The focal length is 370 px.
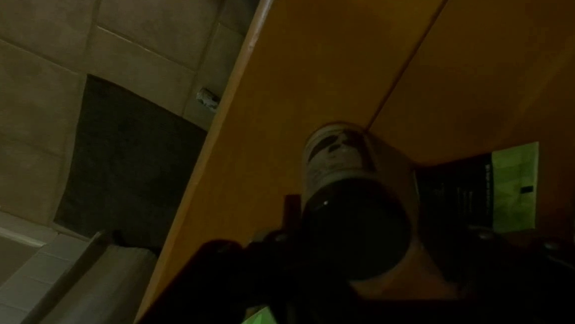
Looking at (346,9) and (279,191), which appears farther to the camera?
(279,191)

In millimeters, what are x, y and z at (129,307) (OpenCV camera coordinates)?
(-439, 405, 1021)

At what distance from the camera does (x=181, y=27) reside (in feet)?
3.53

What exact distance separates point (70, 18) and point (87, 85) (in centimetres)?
19.1

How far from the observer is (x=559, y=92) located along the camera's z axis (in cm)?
21.2

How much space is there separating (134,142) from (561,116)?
1.22 metres

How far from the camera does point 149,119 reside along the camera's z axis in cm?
119.7

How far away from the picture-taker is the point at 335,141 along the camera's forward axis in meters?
0.20

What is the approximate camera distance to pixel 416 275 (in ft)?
0.91

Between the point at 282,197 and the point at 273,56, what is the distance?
0.10m

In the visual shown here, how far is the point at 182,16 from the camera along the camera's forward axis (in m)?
1.06

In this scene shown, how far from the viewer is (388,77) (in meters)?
0.21

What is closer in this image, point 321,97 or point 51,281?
point 321,97

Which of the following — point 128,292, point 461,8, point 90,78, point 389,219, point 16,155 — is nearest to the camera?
point 389,219

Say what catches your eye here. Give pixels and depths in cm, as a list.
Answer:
- tea packet [515,186]: 23.8 cm

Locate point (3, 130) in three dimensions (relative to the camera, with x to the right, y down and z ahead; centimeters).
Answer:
(-94.0, -10.4, 123.9)

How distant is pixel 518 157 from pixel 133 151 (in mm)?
1214

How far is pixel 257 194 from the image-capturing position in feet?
0.82
